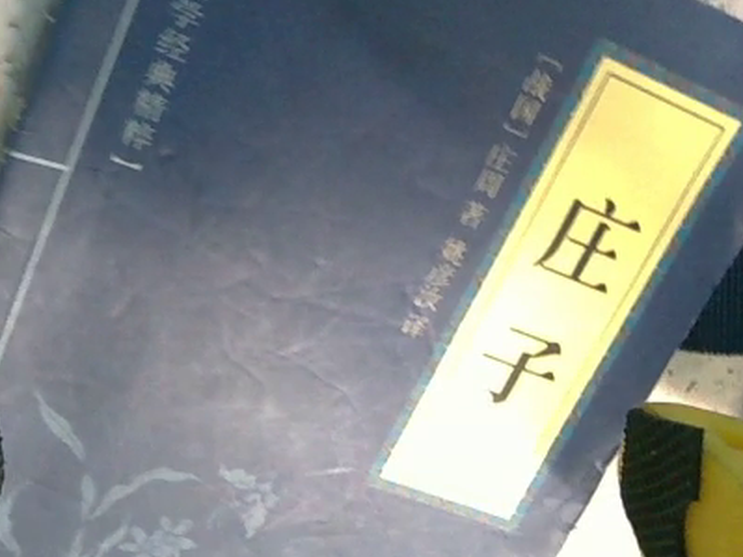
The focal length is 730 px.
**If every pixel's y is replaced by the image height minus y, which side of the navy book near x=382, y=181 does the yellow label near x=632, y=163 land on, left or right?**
Right.

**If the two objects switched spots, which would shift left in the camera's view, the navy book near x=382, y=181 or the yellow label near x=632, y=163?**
The yellow label.

